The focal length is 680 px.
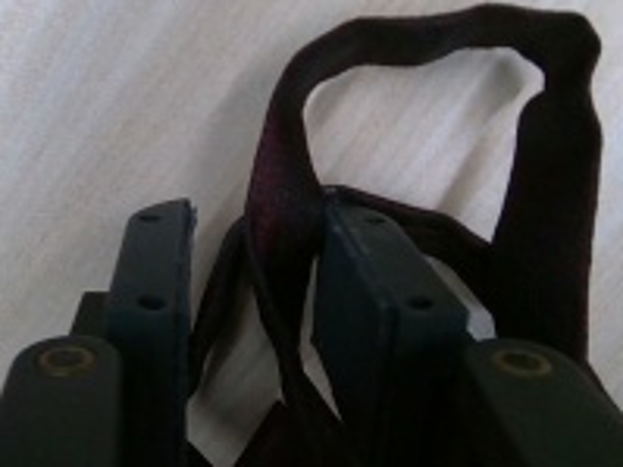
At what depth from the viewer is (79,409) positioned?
0.062m

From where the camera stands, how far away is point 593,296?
0.405 ft

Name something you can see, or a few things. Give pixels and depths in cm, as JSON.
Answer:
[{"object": "strap", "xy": [424, 57], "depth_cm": 11.5}]

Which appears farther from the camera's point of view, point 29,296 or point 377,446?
point 29,296

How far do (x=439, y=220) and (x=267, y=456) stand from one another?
4.6cm

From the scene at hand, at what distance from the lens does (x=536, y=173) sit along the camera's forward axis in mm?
102

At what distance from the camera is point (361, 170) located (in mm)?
118

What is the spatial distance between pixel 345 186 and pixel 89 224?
44 mm

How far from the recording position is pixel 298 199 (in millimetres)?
96

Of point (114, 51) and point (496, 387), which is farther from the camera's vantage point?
point (114, 51)

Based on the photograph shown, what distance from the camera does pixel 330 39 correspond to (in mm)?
109

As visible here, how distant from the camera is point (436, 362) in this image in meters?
0.078

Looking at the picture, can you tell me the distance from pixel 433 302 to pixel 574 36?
54mm

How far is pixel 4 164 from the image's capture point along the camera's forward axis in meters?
0.112

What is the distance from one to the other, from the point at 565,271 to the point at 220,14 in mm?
67

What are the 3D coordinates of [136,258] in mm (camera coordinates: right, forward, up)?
(-23, 85, -3)

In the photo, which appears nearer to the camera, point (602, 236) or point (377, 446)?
point (377, 446)

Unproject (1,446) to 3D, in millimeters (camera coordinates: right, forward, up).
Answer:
(-28, 57, -19)
